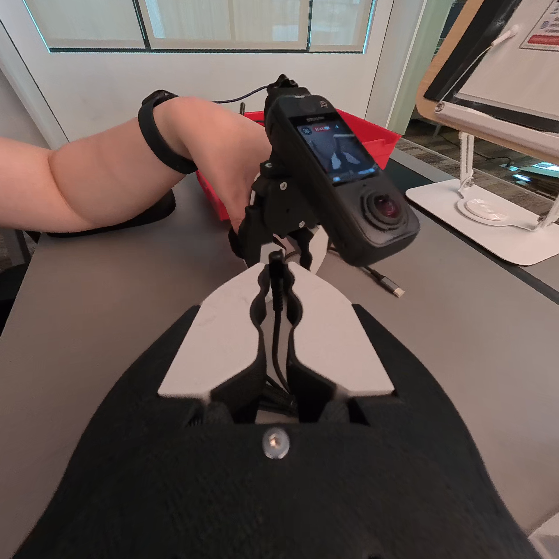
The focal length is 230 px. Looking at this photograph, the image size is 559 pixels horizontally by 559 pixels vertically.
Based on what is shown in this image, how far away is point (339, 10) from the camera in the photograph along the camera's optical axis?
2352mm

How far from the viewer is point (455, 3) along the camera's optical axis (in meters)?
2.385

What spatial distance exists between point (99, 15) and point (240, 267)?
2831 millimetres

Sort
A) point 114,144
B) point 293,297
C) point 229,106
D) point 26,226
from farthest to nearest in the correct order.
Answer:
point 229,106 > point 26,226 > point 114,144 > point 293,297

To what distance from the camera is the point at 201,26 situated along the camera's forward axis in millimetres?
2057

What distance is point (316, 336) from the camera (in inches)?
3.22

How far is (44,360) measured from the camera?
219mm

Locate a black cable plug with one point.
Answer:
(277, 284)

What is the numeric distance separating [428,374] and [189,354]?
73 mm

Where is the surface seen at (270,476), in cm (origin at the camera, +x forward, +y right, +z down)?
(4.5, -0.2, 3.8)

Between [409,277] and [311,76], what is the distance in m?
3.198

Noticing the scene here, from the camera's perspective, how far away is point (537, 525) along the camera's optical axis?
15.3 centimetres

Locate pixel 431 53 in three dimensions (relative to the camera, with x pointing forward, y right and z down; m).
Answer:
(2.571, 1.671, -2.478)

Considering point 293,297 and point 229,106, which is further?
point 229,106

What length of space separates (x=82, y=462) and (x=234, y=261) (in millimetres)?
272

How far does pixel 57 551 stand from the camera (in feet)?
0.122

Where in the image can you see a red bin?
[378,133]

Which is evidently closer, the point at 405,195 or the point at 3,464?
the point at 3,464

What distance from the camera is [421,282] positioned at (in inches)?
11.65
